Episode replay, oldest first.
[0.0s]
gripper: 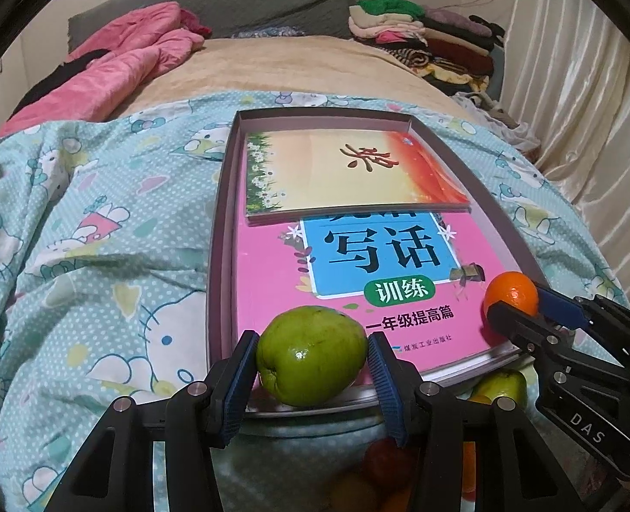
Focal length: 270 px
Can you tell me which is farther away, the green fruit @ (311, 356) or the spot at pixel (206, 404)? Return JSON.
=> {"result": "green fruit @ (311, 356)"}
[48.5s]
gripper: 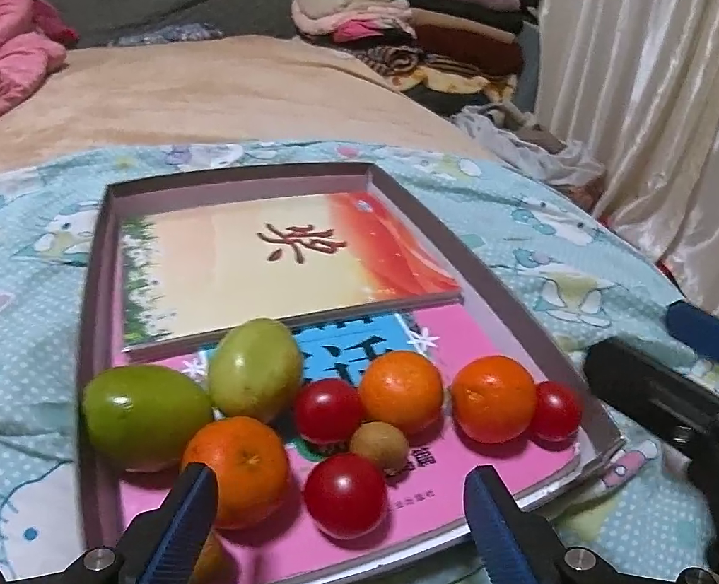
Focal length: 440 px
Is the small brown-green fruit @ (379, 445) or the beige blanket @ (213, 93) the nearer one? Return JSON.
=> {"result": "small brown-green fruit"}
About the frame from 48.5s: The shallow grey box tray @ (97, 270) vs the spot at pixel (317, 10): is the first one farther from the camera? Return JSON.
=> {"result": false}
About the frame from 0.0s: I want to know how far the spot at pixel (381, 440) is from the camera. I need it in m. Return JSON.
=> {"result_m": 0.107}
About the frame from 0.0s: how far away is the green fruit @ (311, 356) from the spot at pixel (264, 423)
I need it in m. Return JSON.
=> {"result_m": 0.044}
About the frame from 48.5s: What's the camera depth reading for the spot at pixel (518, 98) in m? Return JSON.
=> {"result_m": 1.612}
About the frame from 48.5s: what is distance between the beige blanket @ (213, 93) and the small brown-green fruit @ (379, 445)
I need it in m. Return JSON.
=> {"result_m": 0.677}
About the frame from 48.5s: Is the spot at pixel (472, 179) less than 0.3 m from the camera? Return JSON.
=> {"result": false}
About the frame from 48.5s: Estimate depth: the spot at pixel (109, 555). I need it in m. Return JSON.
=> {"result_m": 0.061}
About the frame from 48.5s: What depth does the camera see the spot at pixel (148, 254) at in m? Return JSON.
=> {"result_m": 0.255}
